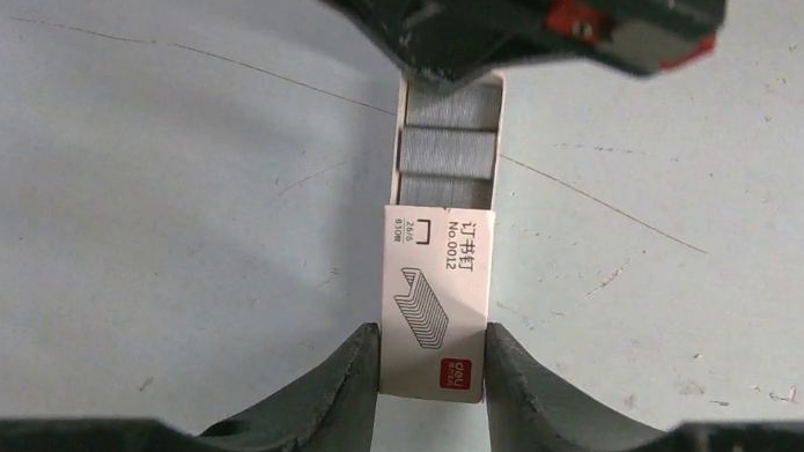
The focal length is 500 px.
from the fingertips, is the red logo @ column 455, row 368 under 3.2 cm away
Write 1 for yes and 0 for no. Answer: 1
